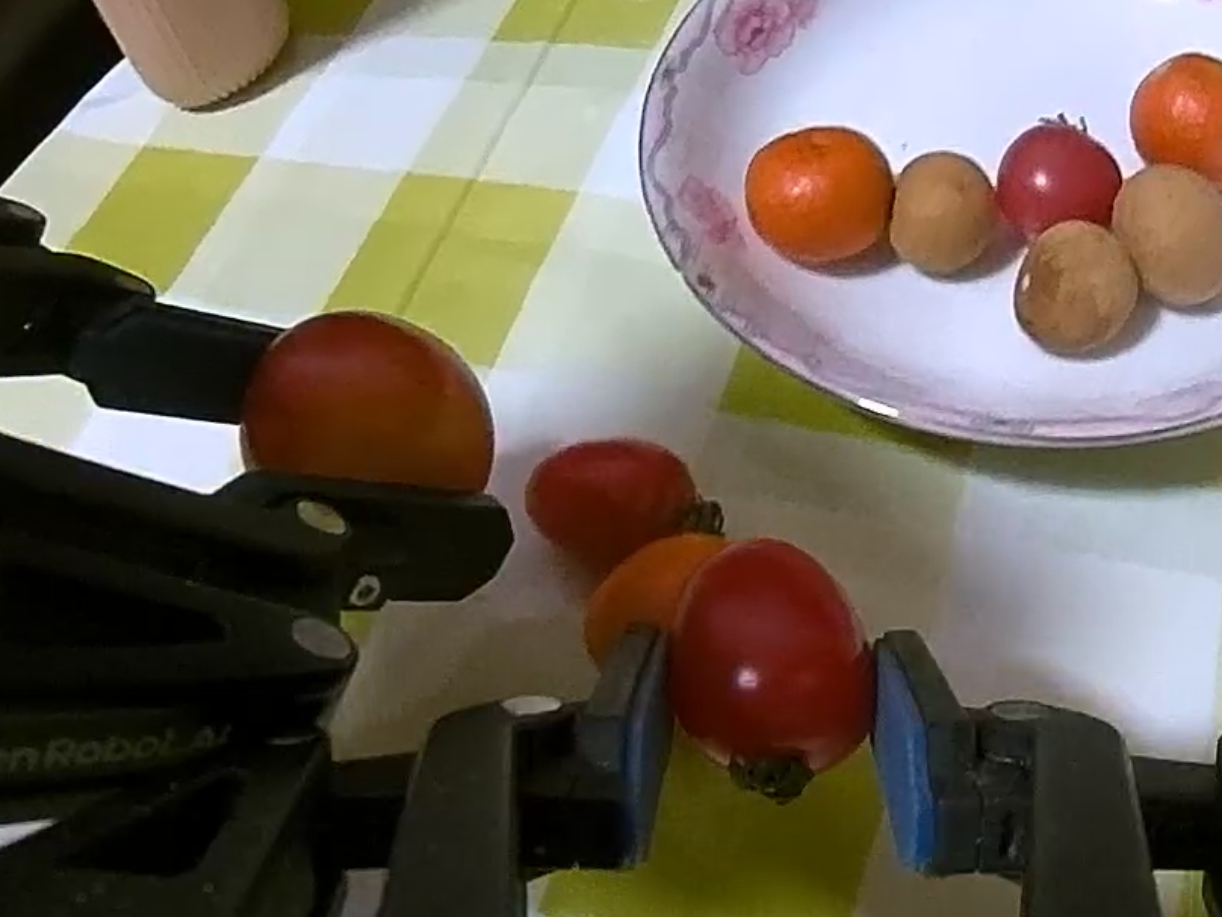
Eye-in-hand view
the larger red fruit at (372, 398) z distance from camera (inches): 6.6
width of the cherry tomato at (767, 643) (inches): 1.2
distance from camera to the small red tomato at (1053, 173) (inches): 9.3
